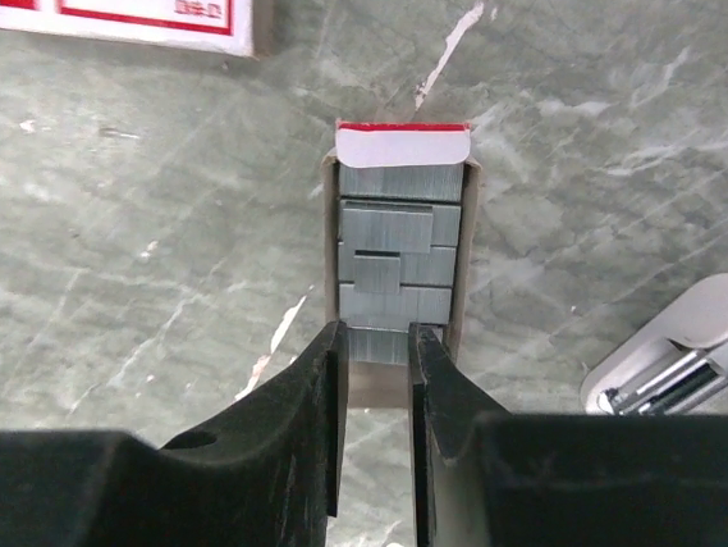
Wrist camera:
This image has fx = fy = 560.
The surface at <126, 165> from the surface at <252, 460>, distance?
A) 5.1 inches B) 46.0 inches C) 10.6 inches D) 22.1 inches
A) 5.1 inches
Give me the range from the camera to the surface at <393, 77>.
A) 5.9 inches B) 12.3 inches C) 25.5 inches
A) 5.9 inches
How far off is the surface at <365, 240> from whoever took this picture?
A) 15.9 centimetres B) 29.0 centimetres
A) 15.9 centimetres
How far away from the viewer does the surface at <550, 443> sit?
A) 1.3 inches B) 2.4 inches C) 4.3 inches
A) 1.3 inches
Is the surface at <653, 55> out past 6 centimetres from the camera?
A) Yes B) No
A) Yes
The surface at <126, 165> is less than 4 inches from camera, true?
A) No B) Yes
A) No
